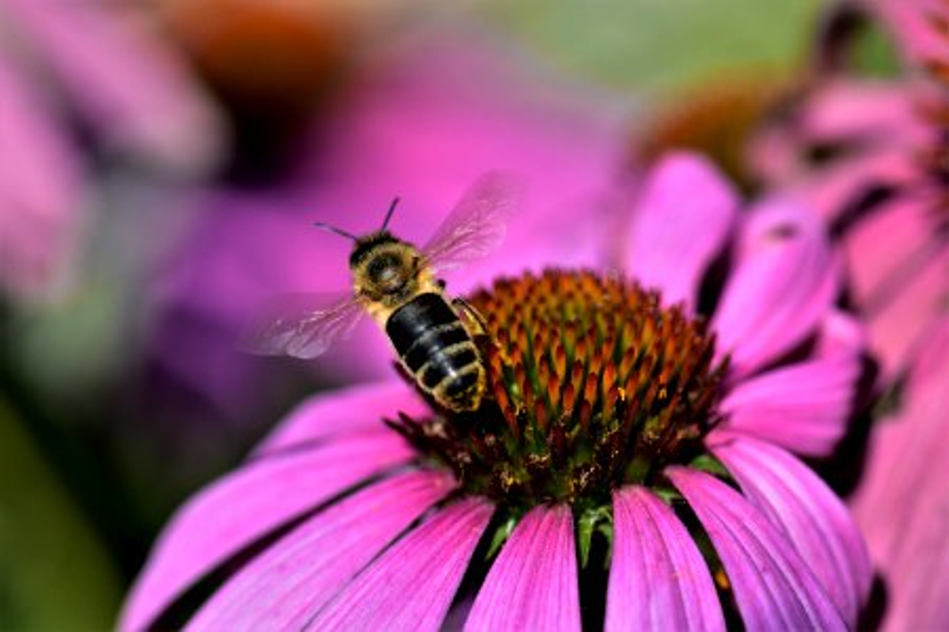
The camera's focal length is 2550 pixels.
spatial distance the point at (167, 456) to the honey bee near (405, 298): 8.9 cm
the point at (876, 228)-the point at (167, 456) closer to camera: the point at (876, 228)
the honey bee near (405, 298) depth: 17.1 cm
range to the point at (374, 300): 17.3 cm
